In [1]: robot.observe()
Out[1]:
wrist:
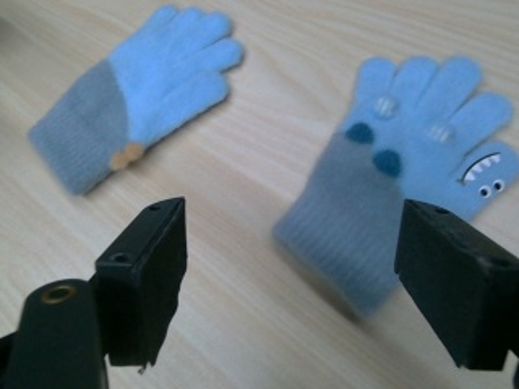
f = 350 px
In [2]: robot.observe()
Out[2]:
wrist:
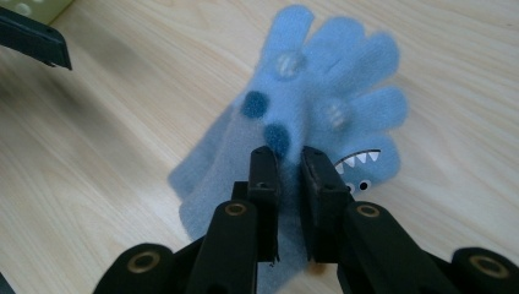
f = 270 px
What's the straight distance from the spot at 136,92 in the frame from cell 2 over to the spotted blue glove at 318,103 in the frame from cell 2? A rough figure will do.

16 centimeters

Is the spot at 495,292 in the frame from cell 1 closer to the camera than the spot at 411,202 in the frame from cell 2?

Yes

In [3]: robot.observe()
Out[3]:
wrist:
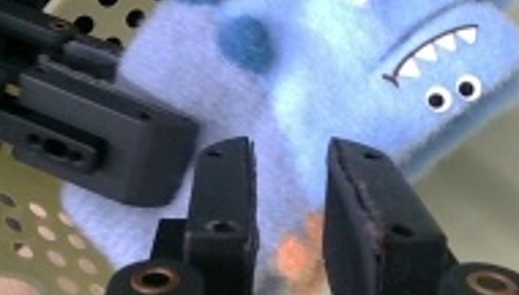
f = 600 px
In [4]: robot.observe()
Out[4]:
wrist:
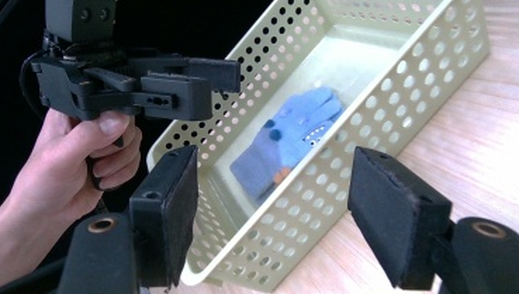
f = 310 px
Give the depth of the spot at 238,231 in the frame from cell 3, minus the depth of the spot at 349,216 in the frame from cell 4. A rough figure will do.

-18 centimeters

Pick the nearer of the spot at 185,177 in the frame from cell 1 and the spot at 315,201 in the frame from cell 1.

The spot at 315,201 in the frame from cell 1

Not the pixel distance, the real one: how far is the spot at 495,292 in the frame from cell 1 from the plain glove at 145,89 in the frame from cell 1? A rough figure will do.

19 centimeters

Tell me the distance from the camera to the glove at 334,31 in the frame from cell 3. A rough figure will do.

14 centimeters

